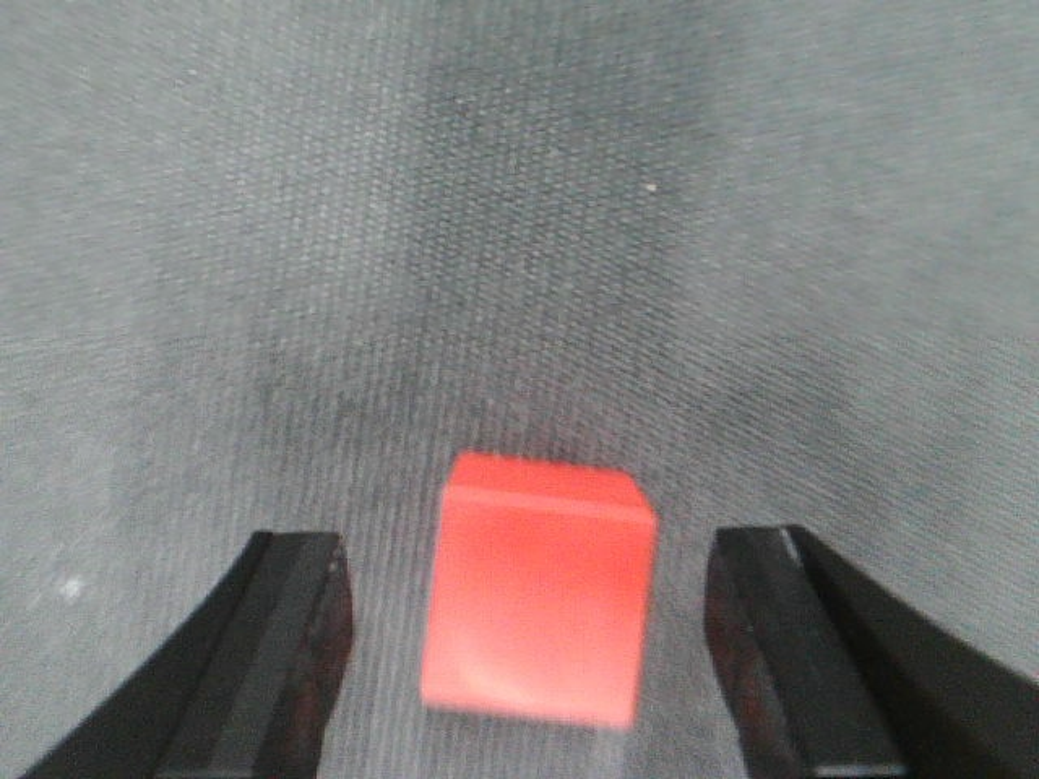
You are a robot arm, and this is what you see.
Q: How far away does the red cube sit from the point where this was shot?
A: Looks like 12.6 centimetres.
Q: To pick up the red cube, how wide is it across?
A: Looks like 3.4 centimetres.
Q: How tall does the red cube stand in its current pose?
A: It stands 3.8 centimetres high.
